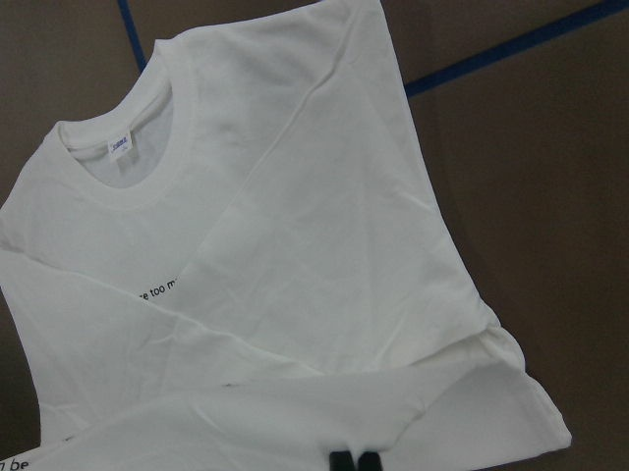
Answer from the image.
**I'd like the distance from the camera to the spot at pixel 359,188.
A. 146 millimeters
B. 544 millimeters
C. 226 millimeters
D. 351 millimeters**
D.

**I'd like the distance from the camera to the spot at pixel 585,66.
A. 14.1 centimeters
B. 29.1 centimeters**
B.

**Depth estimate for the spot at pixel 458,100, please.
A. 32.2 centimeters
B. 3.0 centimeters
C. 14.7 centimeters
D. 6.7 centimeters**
A.

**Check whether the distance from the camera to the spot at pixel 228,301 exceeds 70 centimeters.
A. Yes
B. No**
B.

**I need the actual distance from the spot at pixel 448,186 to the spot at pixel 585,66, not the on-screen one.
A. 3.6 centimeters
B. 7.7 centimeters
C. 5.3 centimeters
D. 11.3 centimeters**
D.

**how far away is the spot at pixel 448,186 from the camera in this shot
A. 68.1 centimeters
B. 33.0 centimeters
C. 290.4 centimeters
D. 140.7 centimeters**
B.

